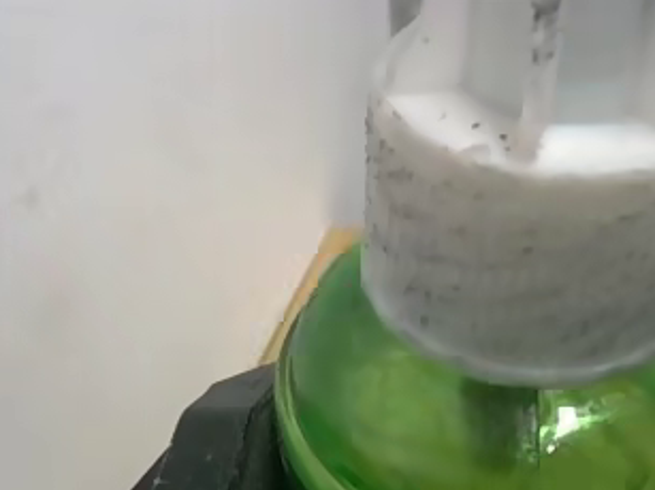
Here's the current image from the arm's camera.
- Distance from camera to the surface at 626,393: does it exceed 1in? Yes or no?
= Yes.
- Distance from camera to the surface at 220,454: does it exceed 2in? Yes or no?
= Yes.
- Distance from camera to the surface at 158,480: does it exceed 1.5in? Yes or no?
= Yes.
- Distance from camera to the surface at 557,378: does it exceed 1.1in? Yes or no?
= Yes.
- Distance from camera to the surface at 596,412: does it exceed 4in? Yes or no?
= No.
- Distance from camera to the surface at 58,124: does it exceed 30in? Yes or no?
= No.
